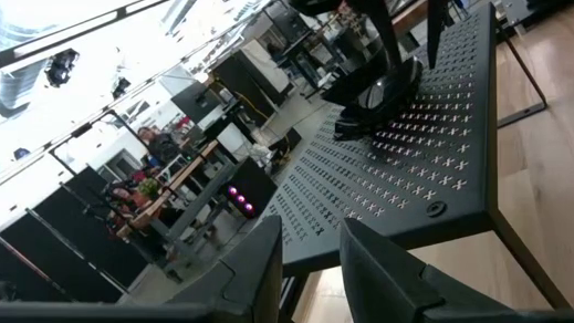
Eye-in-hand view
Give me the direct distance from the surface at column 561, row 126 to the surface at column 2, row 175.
3.99 m.

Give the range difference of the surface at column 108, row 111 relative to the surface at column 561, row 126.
2.98 m.

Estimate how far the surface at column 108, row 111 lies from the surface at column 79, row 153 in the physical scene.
0.48 m.

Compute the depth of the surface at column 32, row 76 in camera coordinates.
2.71 m.

